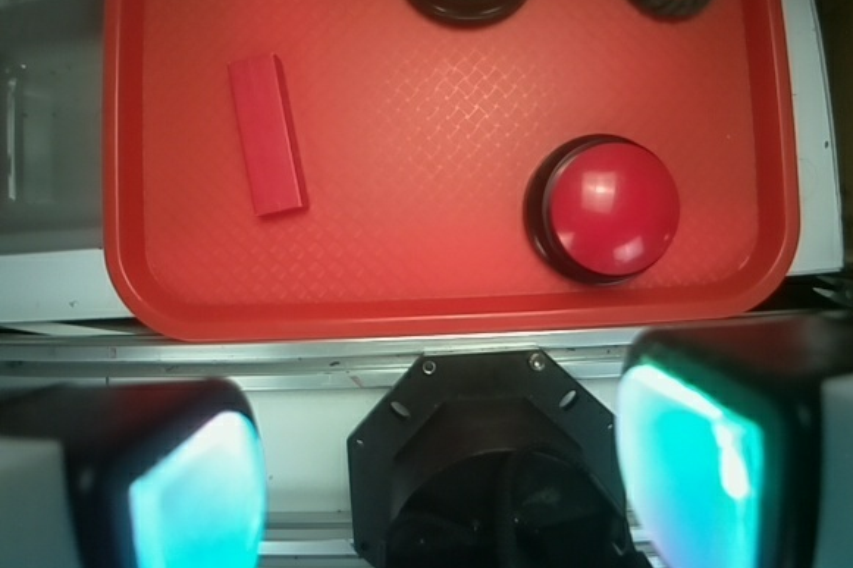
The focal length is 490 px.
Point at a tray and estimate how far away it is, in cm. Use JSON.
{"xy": [441, 308], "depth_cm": 28.1}
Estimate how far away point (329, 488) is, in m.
0.283
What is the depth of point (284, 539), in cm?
28.1
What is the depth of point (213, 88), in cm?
28.7
